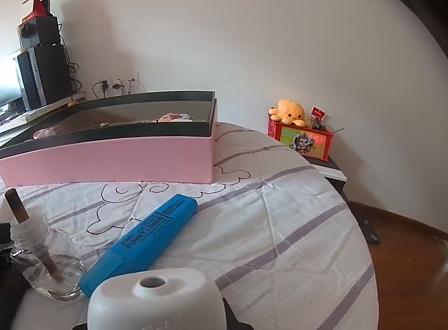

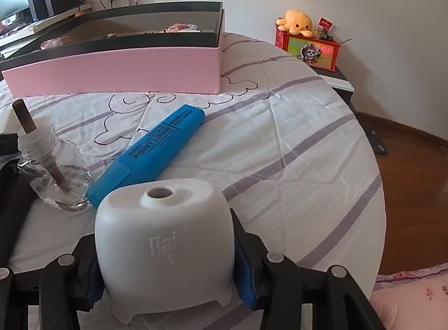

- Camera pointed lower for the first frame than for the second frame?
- no
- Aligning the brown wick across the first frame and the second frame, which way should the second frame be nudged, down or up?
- down
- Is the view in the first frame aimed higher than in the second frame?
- yes
